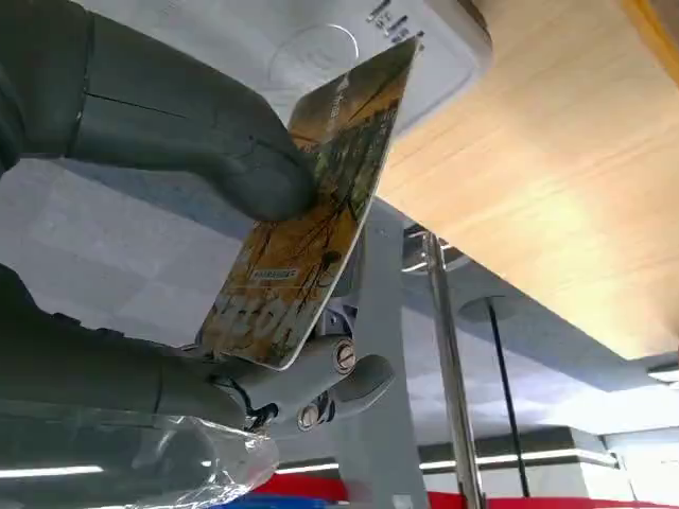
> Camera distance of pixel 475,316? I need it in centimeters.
239.0 centimeters.
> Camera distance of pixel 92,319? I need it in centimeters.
227.5 centimeters.
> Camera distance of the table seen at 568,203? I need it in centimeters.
28.3 centimeters.
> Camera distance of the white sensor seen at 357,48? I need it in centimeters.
15.3 centimeters.
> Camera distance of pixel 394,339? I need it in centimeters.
133.5 centimeters.
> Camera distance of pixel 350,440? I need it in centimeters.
111.0 centimeters.
